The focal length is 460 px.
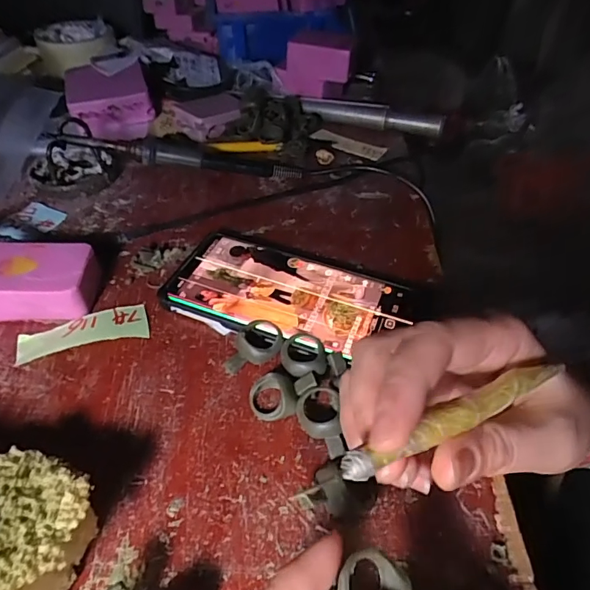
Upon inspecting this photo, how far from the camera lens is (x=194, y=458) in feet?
0.75

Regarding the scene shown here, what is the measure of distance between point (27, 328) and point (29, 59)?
41.7cm

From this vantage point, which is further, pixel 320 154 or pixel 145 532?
pixel 320 154

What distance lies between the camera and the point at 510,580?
195mm

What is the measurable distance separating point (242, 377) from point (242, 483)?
0.06m

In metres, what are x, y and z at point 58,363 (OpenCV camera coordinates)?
(-0.137, 0.040, 0.265)

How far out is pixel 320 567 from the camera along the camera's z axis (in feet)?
0.49

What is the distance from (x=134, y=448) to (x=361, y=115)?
0.41m

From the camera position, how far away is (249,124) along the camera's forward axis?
1.518ft

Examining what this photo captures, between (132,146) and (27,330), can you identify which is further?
(132,146)

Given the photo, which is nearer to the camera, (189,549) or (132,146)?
(189,549)

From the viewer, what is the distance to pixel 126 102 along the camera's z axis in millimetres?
454

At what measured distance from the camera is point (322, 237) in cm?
36.2

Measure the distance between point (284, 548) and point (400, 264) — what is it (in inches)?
8.29

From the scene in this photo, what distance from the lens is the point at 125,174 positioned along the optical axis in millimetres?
409

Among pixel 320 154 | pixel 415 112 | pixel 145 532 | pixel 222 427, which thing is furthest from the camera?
pixel 415 112

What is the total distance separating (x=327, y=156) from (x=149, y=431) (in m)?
0.30

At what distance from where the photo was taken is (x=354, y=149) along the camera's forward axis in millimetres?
466

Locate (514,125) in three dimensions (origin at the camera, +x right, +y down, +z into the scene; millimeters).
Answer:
(1131, -873, 2362)

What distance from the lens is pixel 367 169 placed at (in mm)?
426

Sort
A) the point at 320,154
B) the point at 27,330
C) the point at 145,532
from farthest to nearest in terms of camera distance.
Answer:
the point at 320,154 → the point at 27,330 → the point at 145,532

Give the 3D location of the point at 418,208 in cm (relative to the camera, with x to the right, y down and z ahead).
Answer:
(10.7, -7.5, 39.6)

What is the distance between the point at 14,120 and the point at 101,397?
12.47 inches
